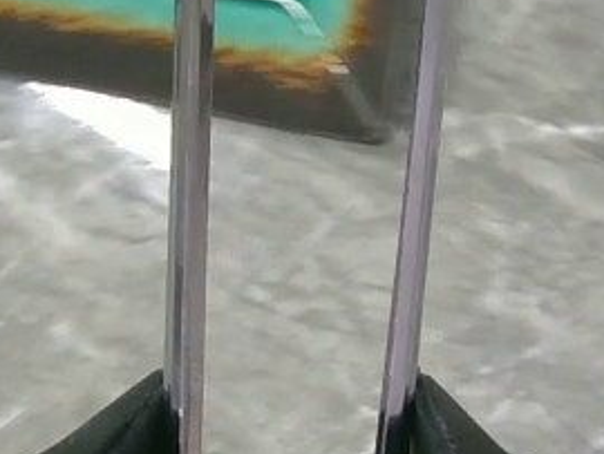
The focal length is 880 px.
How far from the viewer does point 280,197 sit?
346 mm

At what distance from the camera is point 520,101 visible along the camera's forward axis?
0.318m

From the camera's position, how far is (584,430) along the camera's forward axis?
340 mm

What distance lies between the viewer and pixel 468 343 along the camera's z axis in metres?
0.342

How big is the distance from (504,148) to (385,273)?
0.215 ft

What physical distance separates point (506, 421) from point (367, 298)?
0.074m

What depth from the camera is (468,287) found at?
0.337m

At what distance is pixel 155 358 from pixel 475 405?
0.135 meters

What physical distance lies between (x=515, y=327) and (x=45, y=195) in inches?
7.76

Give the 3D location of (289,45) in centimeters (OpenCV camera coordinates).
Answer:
(-0.4, -6.3, 31.5)

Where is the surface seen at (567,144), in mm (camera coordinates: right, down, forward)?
(96, -30, 318)

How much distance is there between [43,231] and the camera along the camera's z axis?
1.216 ft

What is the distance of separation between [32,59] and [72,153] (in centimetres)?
4.4

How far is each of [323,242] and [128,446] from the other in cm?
24.1

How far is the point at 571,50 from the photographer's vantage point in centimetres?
31.1

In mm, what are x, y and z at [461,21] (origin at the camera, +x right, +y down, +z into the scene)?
(57, -73, 317)

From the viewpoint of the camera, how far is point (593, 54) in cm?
31.0

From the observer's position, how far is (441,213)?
1.095ft
